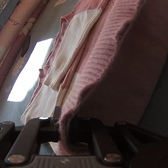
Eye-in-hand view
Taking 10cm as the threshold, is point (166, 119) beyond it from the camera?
yes
